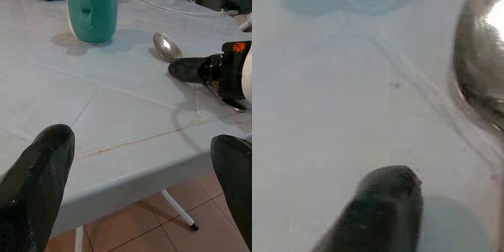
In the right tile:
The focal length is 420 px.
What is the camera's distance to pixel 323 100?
0.448ft

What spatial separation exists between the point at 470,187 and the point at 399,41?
0.06 meters

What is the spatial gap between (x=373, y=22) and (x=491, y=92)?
54mm

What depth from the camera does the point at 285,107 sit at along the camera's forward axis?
0.14m

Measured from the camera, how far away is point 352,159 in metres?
0.12

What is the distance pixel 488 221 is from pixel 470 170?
16mm

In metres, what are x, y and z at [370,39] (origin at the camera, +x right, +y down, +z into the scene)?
(-0.002, -0.030, 0.151)

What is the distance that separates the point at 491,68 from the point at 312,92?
5.7cm

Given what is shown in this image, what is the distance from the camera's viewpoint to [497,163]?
10.9 cm

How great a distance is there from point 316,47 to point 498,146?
0.07 metres

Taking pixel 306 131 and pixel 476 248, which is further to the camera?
pixel 306 131

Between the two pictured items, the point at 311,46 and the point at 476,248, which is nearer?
the point at 476,248

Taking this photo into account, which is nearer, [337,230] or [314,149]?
[337,230]

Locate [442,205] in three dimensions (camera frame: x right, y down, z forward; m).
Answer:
(0.016, 0.020, 0.105)

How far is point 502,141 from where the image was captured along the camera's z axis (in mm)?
116

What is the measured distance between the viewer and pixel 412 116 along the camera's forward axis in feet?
0.41

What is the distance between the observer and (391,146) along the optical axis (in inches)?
4.71

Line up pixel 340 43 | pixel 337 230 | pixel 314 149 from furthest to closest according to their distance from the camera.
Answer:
pixel 340 43 → pixel 314 149 → pixel 337 230

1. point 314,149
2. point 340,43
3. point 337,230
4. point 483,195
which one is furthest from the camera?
point 340,43

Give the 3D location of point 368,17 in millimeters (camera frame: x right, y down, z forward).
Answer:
(-3, -39, 161)

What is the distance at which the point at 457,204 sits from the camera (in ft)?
0.34

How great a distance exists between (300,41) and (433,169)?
74 millimetres

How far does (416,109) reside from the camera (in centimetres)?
12.6
